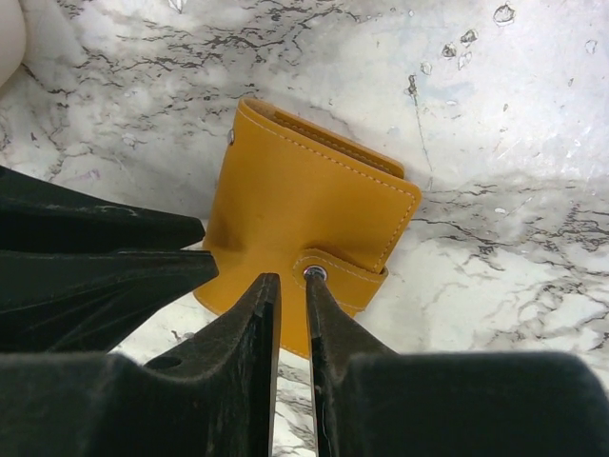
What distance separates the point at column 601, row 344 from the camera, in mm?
171 mm

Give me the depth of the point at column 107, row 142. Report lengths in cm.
20.3 cm

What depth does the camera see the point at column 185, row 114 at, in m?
0.183 m

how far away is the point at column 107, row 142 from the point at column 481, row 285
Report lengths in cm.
18.7 cm

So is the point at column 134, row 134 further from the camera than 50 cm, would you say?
No

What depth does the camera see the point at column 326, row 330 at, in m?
0.091 m

